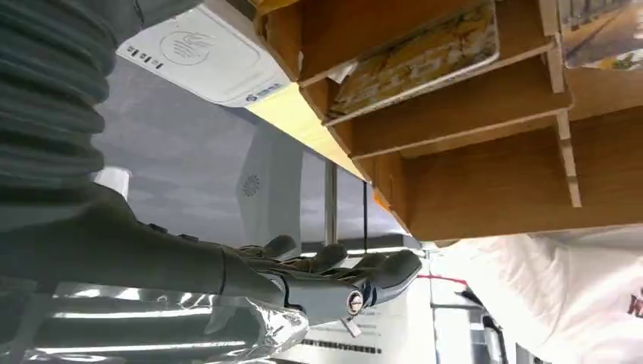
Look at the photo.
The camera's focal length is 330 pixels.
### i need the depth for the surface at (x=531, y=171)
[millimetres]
190 mm

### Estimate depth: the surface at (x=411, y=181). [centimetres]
23.2 cm

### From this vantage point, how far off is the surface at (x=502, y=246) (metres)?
0.553 m

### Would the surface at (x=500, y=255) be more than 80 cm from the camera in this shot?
Nope

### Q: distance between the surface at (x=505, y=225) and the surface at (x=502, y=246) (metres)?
0.425 m

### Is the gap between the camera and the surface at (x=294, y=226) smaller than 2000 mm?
Yep

